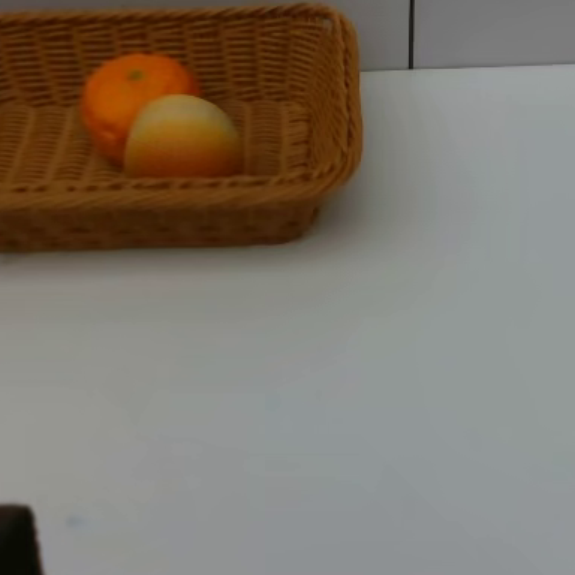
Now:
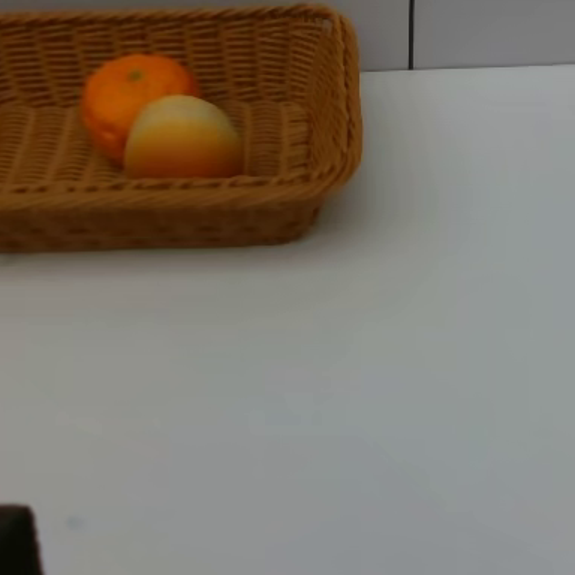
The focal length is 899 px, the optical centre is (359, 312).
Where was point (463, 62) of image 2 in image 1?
[464, 61]
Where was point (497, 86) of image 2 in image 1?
[498, 85]
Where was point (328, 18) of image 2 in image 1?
[329, 18]
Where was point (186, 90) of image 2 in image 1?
[186, 90]
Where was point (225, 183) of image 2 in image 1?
[224, 182]
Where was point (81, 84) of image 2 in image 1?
[81, 83]
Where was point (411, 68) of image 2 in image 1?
[411, 67]
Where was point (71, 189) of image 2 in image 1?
[70, 188]
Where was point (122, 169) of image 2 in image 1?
[121, 169]
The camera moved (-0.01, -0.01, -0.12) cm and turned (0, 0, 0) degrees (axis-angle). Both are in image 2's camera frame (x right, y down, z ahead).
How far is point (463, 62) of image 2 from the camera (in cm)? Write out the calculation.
Same point in image 1: (464, 61)
Lens distortion: small
With the camera's turn undone = (464, 61) rotated by (0, 0, 0) degrees = (464, 61)
Disparity in x = 464 - 463 = 1 px, too small to triangulate
Depth ≈ 67.3 cm
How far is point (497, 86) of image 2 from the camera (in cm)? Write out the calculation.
Same point in image 1: (498, 85)
Lens distortion: small
With the camera's turn undone = (498, 85) rotated by (0, 0, 0) degrees = (498, 85)
Disparity in x = 498 - 497 = 1 px, too small to triangulate
Depth ≈ 66.5 cm
